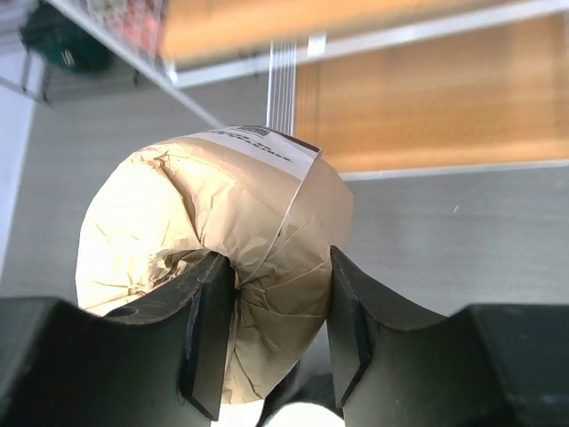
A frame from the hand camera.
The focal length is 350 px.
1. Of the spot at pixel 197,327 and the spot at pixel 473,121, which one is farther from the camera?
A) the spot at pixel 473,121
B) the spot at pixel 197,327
A
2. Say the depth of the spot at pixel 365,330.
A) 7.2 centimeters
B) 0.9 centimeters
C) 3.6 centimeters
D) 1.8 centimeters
A
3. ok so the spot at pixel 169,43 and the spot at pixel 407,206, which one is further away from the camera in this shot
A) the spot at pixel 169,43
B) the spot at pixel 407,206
B
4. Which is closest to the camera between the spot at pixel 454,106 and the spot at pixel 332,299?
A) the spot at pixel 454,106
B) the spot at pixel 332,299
B
